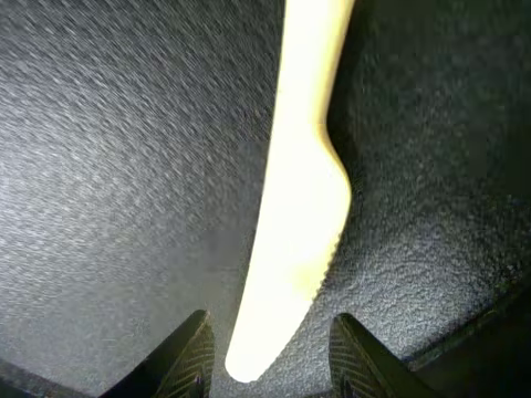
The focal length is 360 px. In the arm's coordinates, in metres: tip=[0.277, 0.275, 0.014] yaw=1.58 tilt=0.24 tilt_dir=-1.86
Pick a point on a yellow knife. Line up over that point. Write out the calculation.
Yellow knife: at (297, 189)
Spot straight below the gripper: (283, 291)
Error right in the image ≈ 0.003 m
Error up in the image ≈ 0.034 m
Image right, in the arm's axes = (cos(yaw), sin(yaw)) = (cos(1.58), sin(1.58)) = (-0.009, 1.000)
Image up, in the arm's axes = (-sin(yaw), cos(yaw)) = (-1.000, -0.009)
Move = error right × image right + error up × image up = 0.003 × (-0.009, 1.000) + 0.034 × (-1.000, -0.009) = (-0.034, 0.003) m
New position = tip + move = (0.277, 0.275) + (-0.034, 0.003) = (0.243, 0.278) m
Distance to move = √((-0.034)² + 0.003²) = 0.034 m
Lined up to begin with (within 0.02 m)? 0.034 ≥ 0.02, so no
